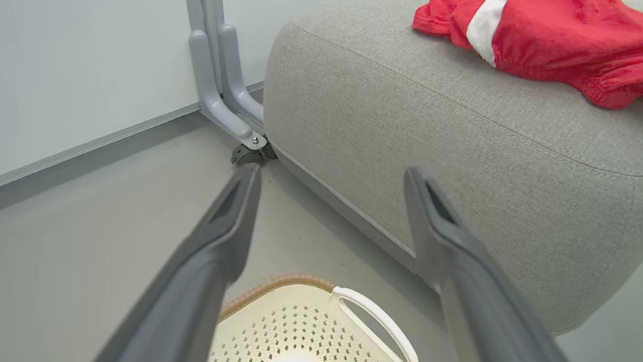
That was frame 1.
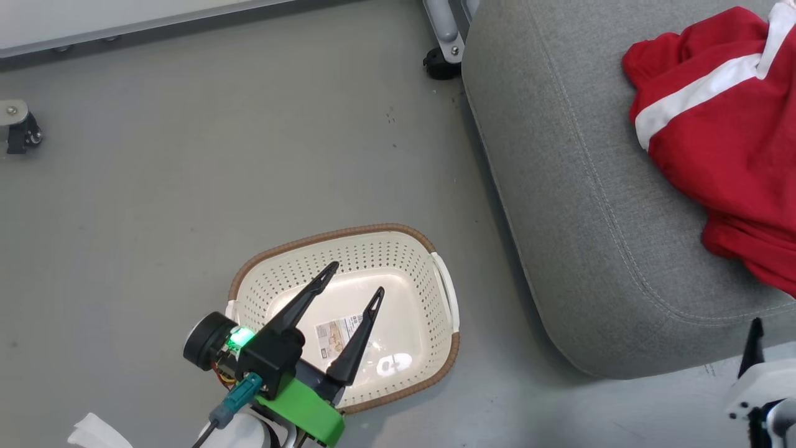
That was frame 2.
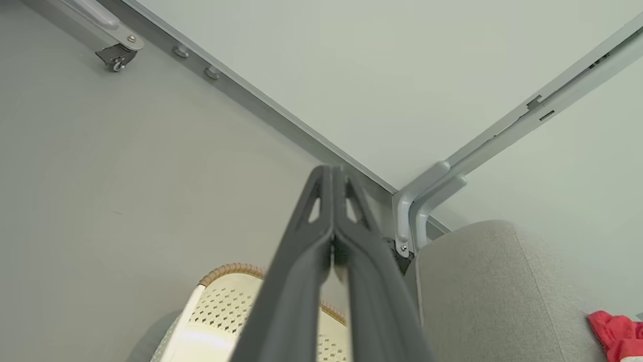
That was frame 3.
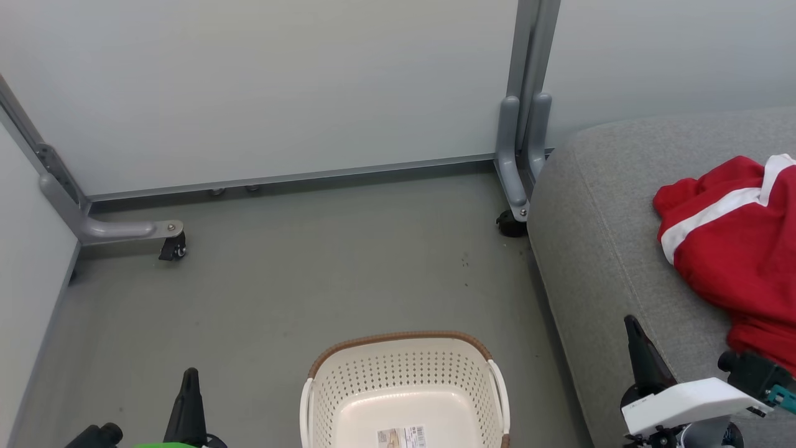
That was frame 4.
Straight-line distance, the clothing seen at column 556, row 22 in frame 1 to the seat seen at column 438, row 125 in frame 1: 15.3 centimeters.
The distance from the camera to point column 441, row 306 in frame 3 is 67.1 centimeters.
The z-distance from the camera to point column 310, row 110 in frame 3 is 87.3 centimeters.
